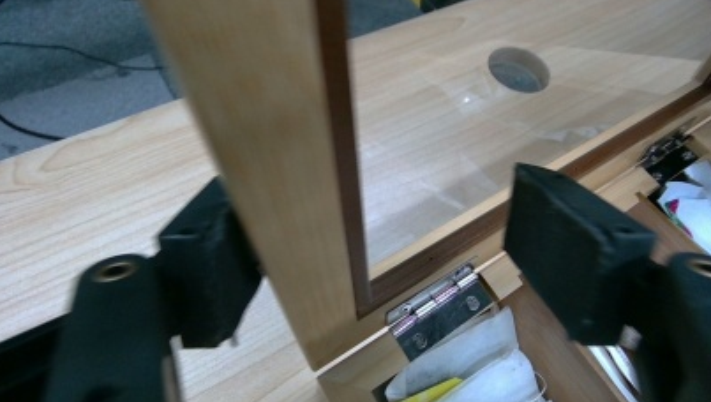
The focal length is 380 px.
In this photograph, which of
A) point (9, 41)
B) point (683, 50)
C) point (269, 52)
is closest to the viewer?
point (269, 52)

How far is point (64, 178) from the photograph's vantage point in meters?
0.221

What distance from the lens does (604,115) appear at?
0.924 feet

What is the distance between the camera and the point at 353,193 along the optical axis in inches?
3.17

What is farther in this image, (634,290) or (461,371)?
(461,371)

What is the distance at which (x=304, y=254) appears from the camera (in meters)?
0.084

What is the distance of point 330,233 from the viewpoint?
0.085 m

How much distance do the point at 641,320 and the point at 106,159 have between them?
10.29 inches

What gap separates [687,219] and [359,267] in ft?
0.550

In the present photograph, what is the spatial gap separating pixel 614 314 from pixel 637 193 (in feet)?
0.394

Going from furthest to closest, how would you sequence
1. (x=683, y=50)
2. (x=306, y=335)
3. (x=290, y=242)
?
1. (x=683, y=50)
2. (x=306, y=335)
3. (x=290, y=242)

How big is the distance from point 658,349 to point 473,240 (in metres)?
0.070

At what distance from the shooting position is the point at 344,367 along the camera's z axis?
11.8 cm

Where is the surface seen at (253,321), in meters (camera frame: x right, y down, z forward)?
(-0.051, 0.061, 0.193)

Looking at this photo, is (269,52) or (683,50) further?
(683,50)

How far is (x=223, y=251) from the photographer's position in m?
0.078

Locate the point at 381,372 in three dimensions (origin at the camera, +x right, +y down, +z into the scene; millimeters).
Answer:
(8, 53, 119)

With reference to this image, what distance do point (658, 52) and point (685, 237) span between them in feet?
0.856

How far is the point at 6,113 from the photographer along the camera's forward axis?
1.011m

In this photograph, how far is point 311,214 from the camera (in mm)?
73

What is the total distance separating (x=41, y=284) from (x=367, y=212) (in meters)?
0.171

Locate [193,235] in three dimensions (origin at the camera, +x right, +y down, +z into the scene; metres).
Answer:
(-0.031, 0.007, 0.074)

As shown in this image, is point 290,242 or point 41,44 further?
point 41,44
